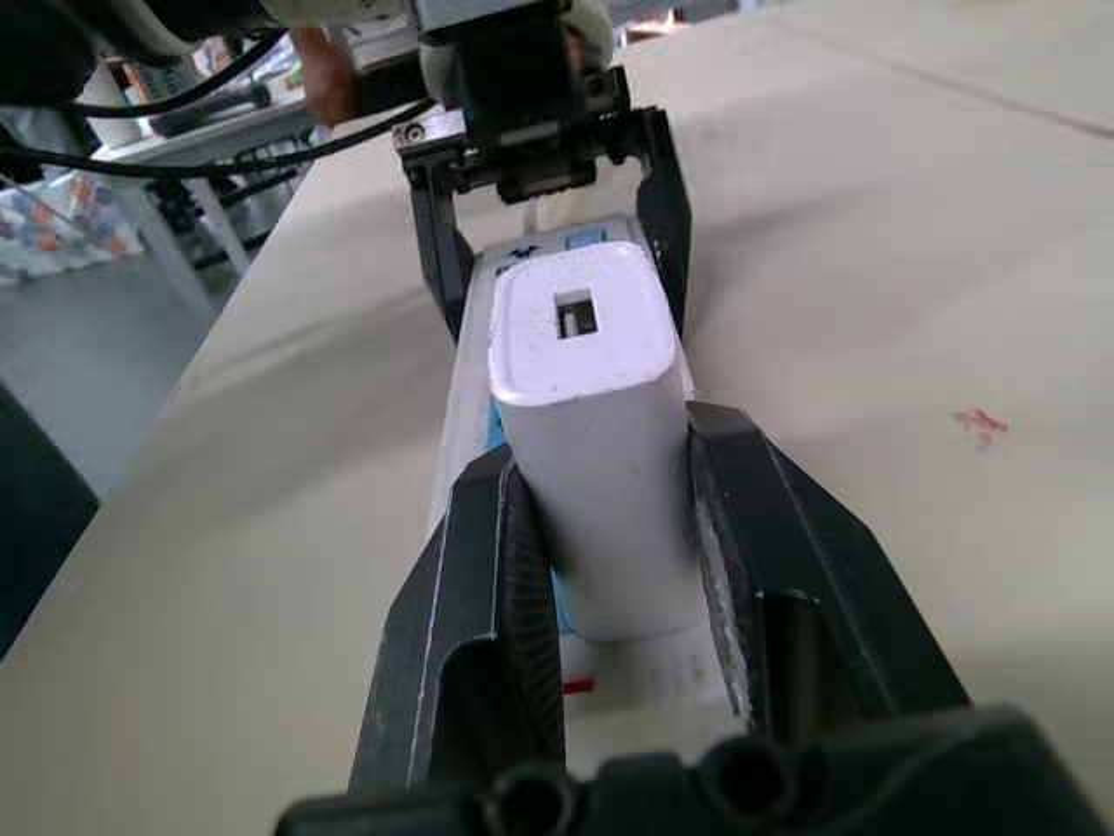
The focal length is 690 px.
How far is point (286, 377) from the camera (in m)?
0.268
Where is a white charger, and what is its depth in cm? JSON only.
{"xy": [590, 420], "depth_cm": 7.9}
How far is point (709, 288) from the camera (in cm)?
22.1
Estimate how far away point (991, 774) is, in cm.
4.6
